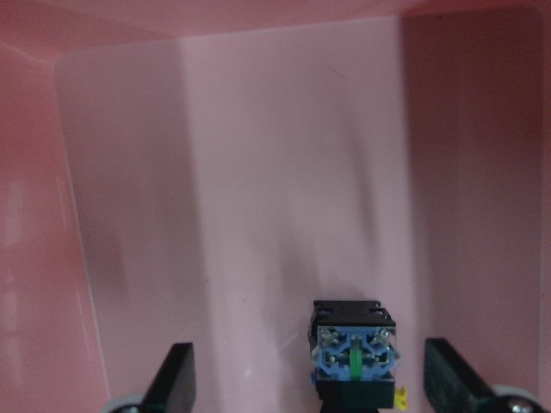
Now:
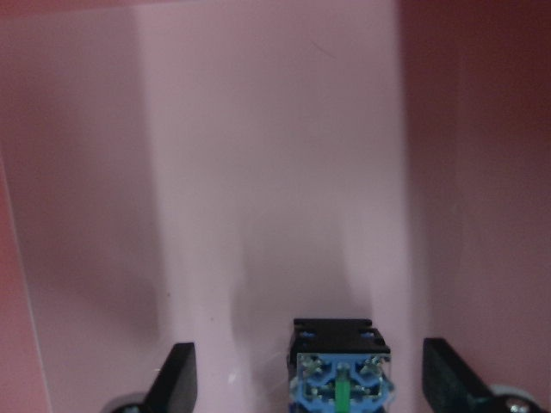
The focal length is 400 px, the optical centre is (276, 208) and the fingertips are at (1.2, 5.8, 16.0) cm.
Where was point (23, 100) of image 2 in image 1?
[87, 121]
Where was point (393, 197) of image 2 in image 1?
[398, 198]
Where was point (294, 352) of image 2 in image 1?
[315, 326]
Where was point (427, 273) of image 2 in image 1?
[429, 264]
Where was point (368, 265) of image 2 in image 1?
[378, 256]
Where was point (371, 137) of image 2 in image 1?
[379, 146]
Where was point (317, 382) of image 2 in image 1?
[334, 350]
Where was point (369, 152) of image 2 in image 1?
[377, 160]
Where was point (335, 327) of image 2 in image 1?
[349, 307]
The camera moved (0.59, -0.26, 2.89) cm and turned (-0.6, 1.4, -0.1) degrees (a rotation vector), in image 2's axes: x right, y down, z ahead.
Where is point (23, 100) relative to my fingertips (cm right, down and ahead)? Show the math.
Match in image 1: (87, 121)
Lens distortion: small
With the camera's turn undone = (87, 121) rotated by (0.6, -1.4, 0.1) degrees = (75, 115)
Shift in x = 75 - 23 = 52 px
Pixels from centre = 75 - 276 = -201 px
Depth = (focal length * move right - pixels from centre * move ahead) / shift = (400 * 0.59 - (-201) * 2.89) / 52 = (236 - (-580.89)) / 52 = 816.89 / 52 = 15.7 cm
Right of the camera = (x - centre x) * depth / focal length = (23 - 276) * 15.7 / 400 = -9.9 cm
Down from the camera = (y - centre y) * depth / focal length = (100 - 208) * 15.7 / 400 = -4.2 cm
From the fingertips = (right, down, depth) - fingertips = (-9.9, -4.2, 15.7) - (1.2, 5.8, 16.0) = (-11.1, -10.0, -0.3) cm
Between the fingers? no
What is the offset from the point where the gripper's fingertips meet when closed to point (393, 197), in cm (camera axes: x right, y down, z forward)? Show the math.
Match in image 1: (398, 198)
Lens distortion: small
With the camera's turn undone = (398, 198) rotated by (0.6, -1.4, 0.1) degrees = (387, 194)
Shift in x = 387 - 393 = -6 px, too small to triangulate
Estimated depth ≈ 15.5 cm
Right of the camera = (x - centre x) * depth / focal length = (393 - 276) * 15.5 / 400 = 4.5 cm
Down from the camera = (y - centre y) * depth / focal length = (197 - 208) * 15.5 / 400 = -0.4 cm
From the fingertips = (right, down, depth) - fingertips = (4.5, -0.4, 15.5) - (1.2, 5.8, 16.0) = (3.3, -6.2, -0.5) cm
Between the fingers? no
